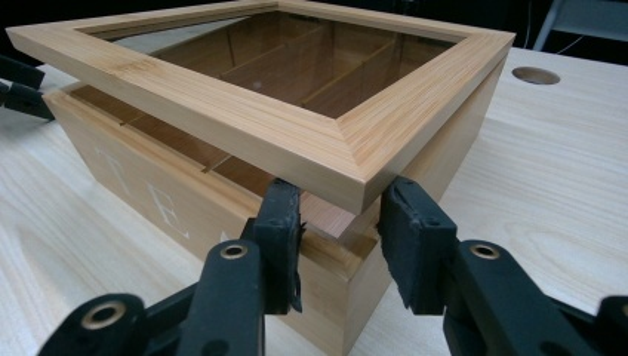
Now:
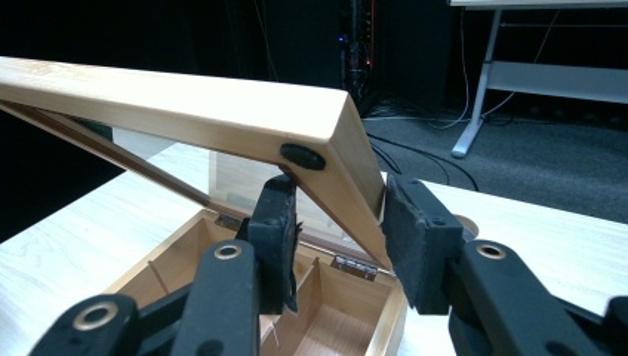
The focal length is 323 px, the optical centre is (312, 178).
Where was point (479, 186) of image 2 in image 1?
hidden
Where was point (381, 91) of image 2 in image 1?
hidden
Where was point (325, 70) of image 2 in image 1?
out of view
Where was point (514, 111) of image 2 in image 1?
hidden
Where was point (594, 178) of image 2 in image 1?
out of view
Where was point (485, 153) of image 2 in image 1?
hidden
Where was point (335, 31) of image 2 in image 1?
out of view
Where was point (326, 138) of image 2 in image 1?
moved
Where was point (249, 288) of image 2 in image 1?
on the gripper
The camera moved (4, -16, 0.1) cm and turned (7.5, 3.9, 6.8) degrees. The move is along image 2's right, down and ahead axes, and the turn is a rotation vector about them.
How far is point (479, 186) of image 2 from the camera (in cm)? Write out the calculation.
Match in image 1: hidden, so can't triangulate
Estimated depth: about 152.4 cm
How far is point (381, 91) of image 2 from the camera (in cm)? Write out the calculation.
Match in image 1: hidden, so can't triangulate
Estimated depth: about 225.3 cm
